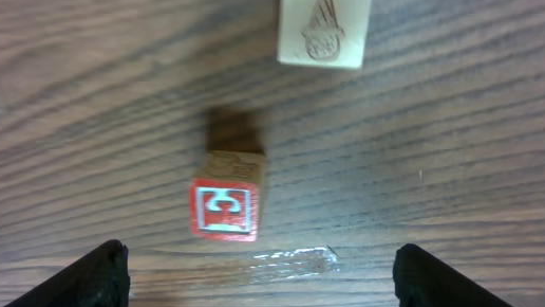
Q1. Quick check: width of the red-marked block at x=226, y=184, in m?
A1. Maybe 0.030 m.

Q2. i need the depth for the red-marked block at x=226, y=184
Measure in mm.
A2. About 144 mm from the camera.

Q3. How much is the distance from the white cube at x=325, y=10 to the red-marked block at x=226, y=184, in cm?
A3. Somewhere around 7.8 cm.

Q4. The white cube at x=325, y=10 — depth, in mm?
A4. Looks like 117 mm.

